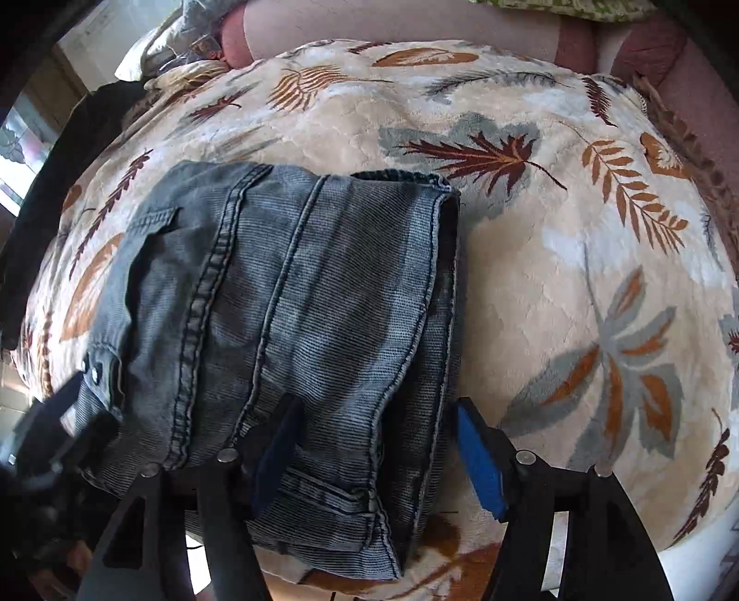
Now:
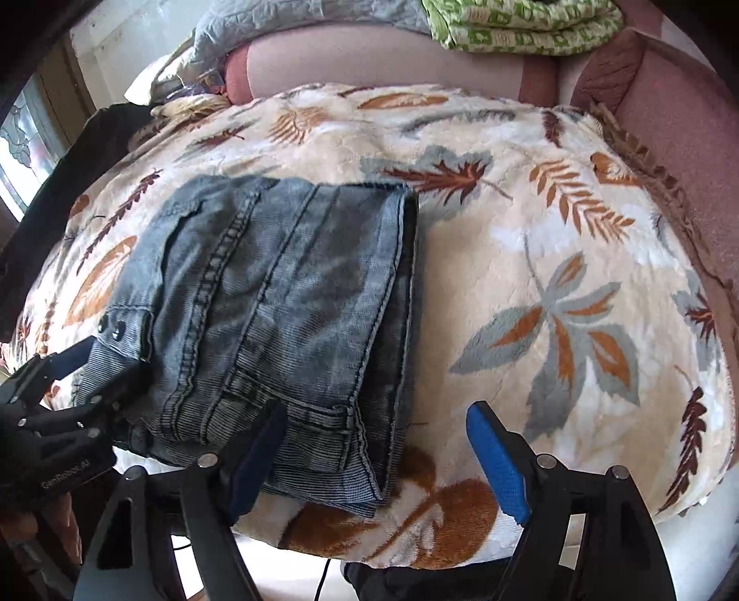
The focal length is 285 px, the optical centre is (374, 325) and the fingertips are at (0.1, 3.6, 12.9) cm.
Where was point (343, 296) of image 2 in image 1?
[361, 351]
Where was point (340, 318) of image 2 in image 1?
[357, 381]
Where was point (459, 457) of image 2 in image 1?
[483, 527]
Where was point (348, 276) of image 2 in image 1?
[366, 320]
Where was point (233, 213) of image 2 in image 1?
[214, 230]
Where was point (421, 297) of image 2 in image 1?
[461, 339]
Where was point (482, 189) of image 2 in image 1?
[532, 174]
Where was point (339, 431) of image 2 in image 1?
[360, 514]
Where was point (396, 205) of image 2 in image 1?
[428, 213]
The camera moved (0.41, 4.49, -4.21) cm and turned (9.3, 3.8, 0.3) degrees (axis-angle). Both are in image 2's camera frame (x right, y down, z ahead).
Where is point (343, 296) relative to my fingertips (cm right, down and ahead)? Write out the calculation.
Same point in image 1: (361, 351)
Lens distortion: small
With the camera's turn undone = (361, 351) rotated by (-9.3, -3.8, -0.3) degrees = (342, 399)
Shift in y = 399 − 296 = 103 px
Pixels from centre = 399 − 325 = 74 px
Depth = (focal length × move down − pixels from centre × move ahead) ÷ shift = (285 × 4.49 − 74 × (-4.21)) ÷ 103 = (1279.65 − (-311.54)) ÷ 103 = 1591.19 ÷ 103 = 15.4 cm
Right of the camera = (x − centre x) × depth ÷ focal length = (343 − 374) × 15.4 ÷ 285 = -1.7 cm
Down from the camera = (y − centre y) × depth ÷ focal length = (296 − 325) × 15.4 ÷ 285 = -1.6 cm
From the fingertips = (right, down, depth) − fingertips = (-1.7, -1.6, 15.4) − (0.1, 3.6, 12.9) = (-1.8, -5.2, 2.5) cm
Is that point where the fingertips would close? no
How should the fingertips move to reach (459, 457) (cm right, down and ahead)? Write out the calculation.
Same point in image 1: (483, 527)
Lens distortion: too large to triangulate
Depth by eye ≈ 13.4 cm
Right of the camera ≈ 4.5 cm
Down from the camera ≈ 6.9 cm
From the fingertips = (right, down, depth) − fingertips = (4.5, 6.9, 13.4) − (0.1, 3.6, 12.9) = (4.4, 3.3, 0.5) cm
Is that point where the fingertips would close? no
